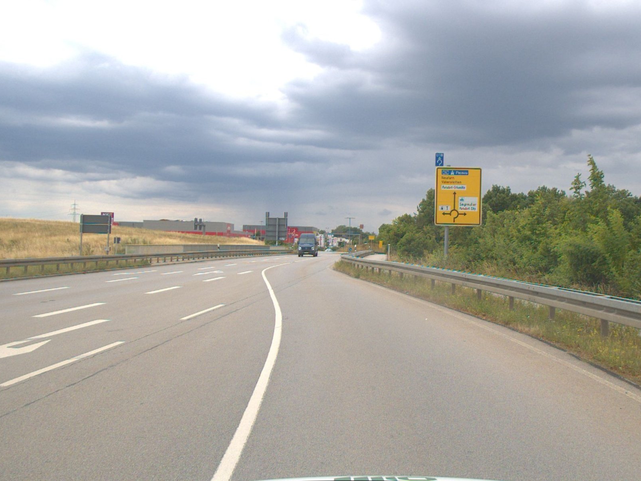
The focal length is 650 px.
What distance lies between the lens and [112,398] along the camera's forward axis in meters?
6.52

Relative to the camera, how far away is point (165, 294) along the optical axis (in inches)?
761

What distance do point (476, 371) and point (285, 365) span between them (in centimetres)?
233

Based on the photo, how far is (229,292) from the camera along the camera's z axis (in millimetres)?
19884

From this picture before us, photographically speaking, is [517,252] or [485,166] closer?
[517,252]

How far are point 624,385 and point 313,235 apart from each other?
228ft

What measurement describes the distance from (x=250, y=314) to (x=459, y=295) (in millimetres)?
5986

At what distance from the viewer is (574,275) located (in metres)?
18.8

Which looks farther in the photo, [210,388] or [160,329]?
[160,329]

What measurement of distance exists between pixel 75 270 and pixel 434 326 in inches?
949

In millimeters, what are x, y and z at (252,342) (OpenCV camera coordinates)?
(-1024, 1485, 9933)

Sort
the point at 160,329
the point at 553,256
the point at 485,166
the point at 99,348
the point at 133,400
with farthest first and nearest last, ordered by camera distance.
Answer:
the point at 485,166
the point at 553,256
the point at 160,329
the point at 99,348
the point at 133,400

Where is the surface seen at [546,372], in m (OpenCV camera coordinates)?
(2.69, 1.49, 7.57)

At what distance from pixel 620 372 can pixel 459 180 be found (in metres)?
25.1

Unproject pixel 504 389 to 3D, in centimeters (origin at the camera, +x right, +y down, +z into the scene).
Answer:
(192, 149, 670)

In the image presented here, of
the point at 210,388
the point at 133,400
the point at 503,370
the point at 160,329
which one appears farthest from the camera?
the point at 160,329

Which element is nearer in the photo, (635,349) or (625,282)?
(635,349)

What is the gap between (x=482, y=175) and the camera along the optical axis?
105 feet

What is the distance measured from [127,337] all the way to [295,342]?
2797 millimetres

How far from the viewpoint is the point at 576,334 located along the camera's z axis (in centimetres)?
980

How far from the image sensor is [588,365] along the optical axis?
7.96 metres

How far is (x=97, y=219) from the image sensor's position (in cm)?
3761

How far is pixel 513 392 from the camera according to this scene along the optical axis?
21.5ft
